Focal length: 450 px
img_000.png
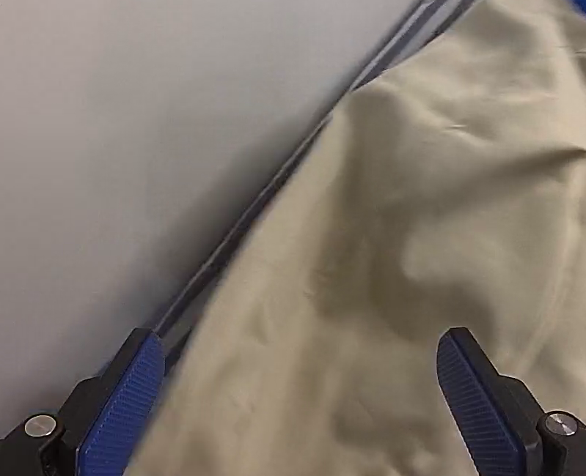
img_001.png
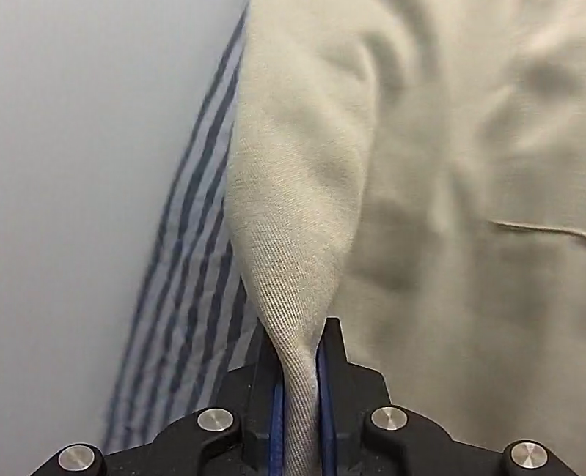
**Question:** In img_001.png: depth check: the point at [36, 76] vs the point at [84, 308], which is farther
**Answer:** the point at [84, 308]

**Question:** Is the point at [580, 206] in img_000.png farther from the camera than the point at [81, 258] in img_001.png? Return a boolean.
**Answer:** false

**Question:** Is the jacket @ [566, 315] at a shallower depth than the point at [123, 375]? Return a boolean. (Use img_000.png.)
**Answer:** false

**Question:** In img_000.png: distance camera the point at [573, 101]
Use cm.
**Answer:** about 22.2 cm

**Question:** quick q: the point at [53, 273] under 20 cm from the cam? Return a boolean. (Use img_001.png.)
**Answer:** false

